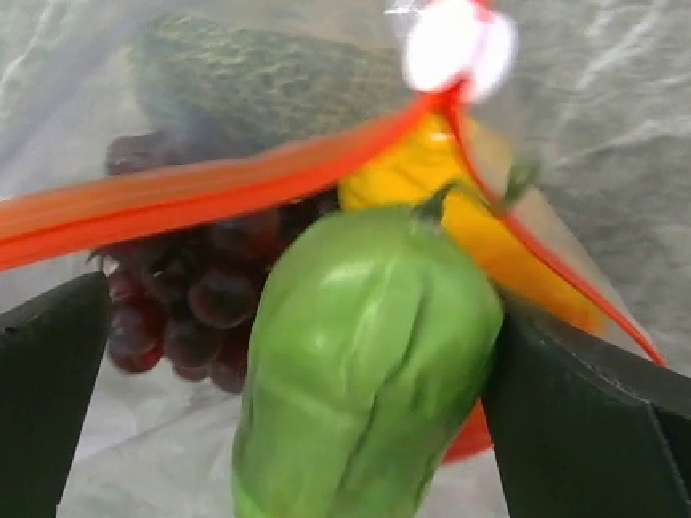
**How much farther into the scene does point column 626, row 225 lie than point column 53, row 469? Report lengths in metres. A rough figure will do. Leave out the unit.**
0.15

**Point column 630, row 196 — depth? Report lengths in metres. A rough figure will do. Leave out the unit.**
0.27

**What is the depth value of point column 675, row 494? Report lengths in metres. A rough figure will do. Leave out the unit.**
0.07

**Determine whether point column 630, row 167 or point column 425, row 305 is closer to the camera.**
point column 425, row 305

